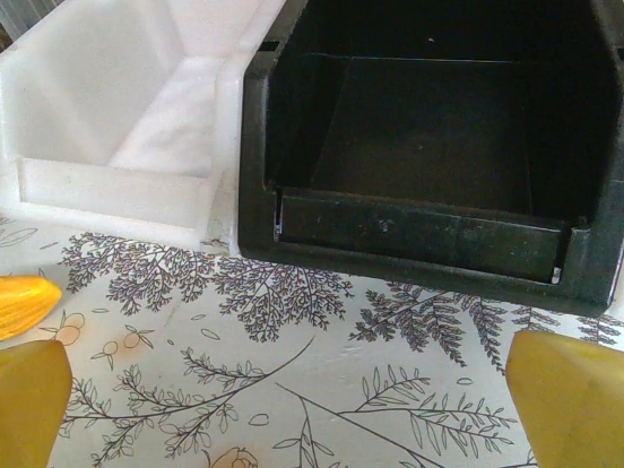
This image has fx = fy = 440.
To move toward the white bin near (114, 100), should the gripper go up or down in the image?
Up
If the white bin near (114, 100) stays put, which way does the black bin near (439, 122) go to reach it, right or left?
Left
